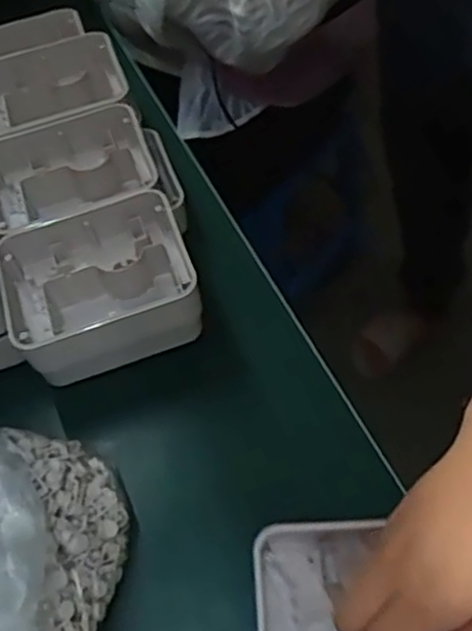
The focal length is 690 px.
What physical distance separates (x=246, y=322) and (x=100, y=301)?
13.8cm

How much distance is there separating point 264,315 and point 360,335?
0.750 m

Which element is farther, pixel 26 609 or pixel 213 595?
pixel 213 595

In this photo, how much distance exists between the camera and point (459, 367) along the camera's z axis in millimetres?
1265

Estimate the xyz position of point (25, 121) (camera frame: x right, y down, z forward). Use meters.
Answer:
(-0.167, -0.154, 0.537)

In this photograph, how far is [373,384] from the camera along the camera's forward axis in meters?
1.299

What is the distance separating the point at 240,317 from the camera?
0.579 metres

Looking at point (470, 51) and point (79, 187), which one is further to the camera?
point (470, 51)

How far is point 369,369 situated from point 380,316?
101 millimetres

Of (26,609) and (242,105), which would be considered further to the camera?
(242,105)

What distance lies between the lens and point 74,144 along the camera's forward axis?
0.546m

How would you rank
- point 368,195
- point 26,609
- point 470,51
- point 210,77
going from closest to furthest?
point 26,609 < point 470,51 < point 210,77 < point 368,195

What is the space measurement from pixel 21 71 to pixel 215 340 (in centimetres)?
28.1

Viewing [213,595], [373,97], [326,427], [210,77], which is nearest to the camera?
[213,595]

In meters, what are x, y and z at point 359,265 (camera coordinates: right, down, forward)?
(0.225, -0.091, 1.252)

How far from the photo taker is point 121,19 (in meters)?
0.799

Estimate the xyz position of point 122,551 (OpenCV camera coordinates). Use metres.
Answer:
(-0.071, 0.147, 0.436)

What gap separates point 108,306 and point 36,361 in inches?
2.70

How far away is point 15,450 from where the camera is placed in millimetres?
438

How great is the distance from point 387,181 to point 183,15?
0.585m

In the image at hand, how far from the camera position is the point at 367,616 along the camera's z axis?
12.69 inches

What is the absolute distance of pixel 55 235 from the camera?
1.618ft

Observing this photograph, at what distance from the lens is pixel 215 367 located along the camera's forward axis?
579 millimetres
